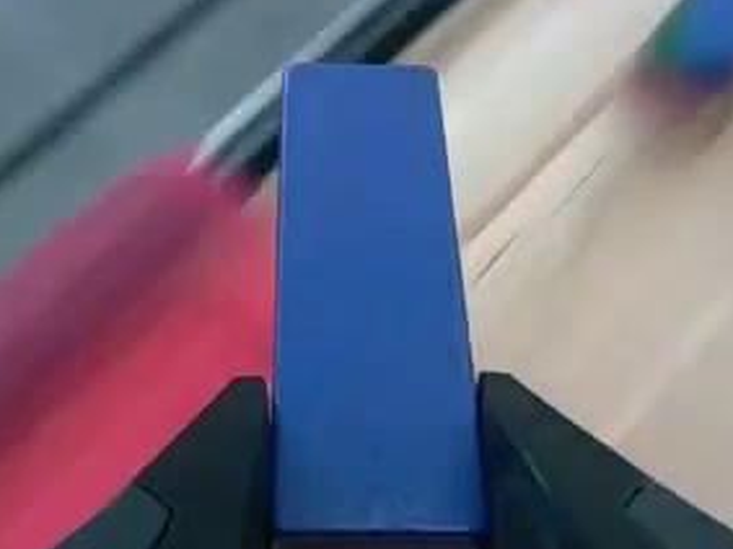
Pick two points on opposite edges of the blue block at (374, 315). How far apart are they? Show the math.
Physical size: about 2.4 cm
Opposite edges: (278, 315), (464, 315)
Size in the image = 464 - 278 = 186 px
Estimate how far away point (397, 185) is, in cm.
11.9
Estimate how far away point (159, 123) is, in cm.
176.4
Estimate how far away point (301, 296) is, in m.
0.11
